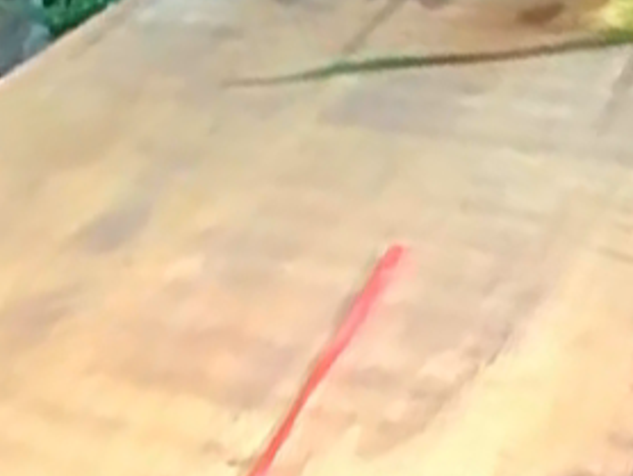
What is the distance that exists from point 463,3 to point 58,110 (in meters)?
0.241

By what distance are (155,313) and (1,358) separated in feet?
0.216

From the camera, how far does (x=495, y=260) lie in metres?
0.647

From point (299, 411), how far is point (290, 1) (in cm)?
38.8

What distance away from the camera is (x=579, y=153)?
2.315 ft

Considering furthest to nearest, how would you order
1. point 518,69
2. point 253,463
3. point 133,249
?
1. point 518,69
2. point 133,249
3. point 253,463

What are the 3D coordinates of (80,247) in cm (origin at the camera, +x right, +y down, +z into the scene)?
(-10.7, 0.4, 71.3)

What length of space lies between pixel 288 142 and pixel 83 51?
8.04 inches

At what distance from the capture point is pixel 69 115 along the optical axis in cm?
82.5

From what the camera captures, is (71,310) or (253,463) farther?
(71,310)

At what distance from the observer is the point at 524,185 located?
2.262 feet

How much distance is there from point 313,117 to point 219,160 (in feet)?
0.182

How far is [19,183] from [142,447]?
236mm

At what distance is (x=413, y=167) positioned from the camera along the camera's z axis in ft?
2.378

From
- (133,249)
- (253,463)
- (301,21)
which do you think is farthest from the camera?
(301,21)

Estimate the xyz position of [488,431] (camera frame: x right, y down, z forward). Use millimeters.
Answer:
(62, 70, 558)

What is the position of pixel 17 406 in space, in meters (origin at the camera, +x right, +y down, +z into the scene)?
(-0.116, 0.065, 0.619)

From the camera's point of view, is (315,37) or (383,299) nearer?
(383,299)

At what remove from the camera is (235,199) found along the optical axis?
721mm

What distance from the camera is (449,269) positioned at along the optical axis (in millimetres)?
646

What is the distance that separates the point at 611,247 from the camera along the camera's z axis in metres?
0.642

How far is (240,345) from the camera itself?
2.069 ft

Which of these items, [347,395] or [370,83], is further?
[370,83]
